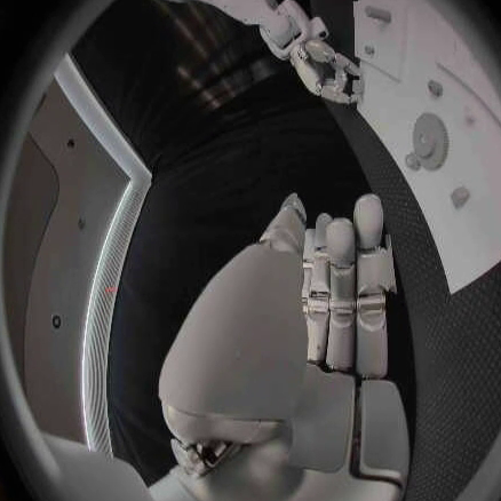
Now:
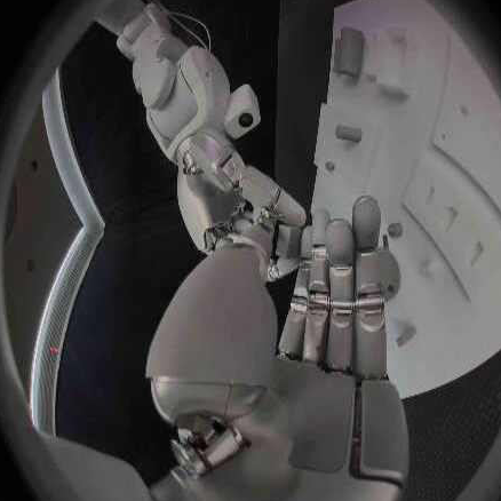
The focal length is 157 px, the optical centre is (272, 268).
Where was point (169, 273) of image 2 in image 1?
[219, 200]
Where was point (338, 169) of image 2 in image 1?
[376, 53]
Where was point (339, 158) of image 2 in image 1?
[376, 41]
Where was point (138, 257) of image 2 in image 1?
[188, 193]
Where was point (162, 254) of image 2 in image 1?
[212, 185]
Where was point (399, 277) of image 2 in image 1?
[446, 138]
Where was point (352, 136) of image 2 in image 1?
[383, 17]
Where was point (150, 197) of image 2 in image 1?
[194, 138]
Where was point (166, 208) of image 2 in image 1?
[212, 145]
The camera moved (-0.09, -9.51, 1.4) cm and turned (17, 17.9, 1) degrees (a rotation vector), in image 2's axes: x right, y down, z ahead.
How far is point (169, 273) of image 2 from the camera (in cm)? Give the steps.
Match in image 1: (219, 200)
Lens distortion: too large to triangulate
Depth ≈ 81.1 cm
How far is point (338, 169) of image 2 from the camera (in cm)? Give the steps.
Match in image 1: (376, 53)
Lens distortion: too large to triangulate
Depth ≈ 23.0 cm
